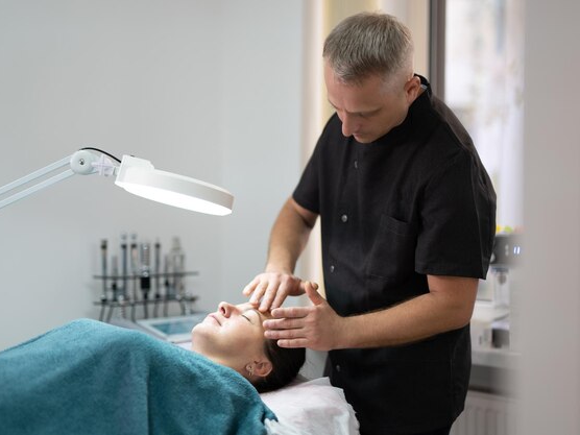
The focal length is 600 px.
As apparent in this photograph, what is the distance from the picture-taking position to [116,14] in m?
2.47

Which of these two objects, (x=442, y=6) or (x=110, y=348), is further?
(x=442, y=6)

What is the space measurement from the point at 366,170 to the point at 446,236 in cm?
28

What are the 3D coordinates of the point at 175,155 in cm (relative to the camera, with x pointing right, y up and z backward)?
(-51, 27, -268)

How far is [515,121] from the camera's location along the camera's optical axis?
2.06 metres

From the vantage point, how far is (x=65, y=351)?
102 centimetres

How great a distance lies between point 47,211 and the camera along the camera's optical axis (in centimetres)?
228

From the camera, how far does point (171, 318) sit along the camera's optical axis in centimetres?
242

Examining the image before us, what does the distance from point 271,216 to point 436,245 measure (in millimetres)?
1513

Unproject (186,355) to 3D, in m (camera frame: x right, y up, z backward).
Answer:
(-0.19, -0.26, -1.12)

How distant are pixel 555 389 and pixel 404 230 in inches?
17.7

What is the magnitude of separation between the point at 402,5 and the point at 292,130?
729 mm

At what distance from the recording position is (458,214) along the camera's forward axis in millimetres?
1245

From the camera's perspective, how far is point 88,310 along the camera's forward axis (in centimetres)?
241

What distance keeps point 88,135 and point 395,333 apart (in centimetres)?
163

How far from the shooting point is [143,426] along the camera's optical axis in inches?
37.8

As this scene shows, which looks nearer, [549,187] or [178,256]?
[549,187]

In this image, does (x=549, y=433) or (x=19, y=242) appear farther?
(x=19, y=242)

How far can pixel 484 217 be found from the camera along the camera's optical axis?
4.28 ft

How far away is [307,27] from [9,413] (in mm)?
1857

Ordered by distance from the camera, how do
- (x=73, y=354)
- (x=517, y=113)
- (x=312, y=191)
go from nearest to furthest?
(x=73, y=354) → (x=312, y=191) → (x=517, y=113)

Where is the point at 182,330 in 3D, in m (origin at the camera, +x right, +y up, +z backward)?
(-0.40, -0.42, -2.23)

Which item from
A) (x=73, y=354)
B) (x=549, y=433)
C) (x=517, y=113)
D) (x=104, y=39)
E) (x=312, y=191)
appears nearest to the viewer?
(x=73, y=354)
